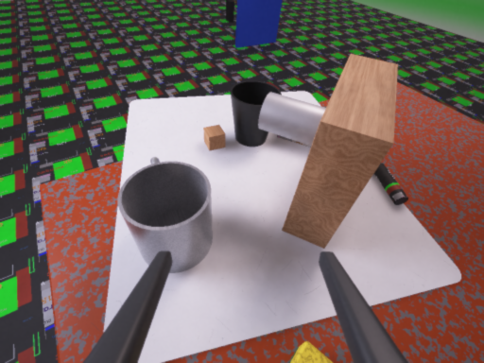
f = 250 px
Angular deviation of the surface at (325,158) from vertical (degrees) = 0
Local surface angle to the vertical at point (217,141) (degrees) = 1
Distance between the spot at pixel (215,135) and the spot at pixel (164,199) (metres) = 0.134
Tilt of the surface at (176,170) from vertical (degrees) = 0
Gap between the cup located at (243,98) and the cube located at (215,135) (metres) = 0.020
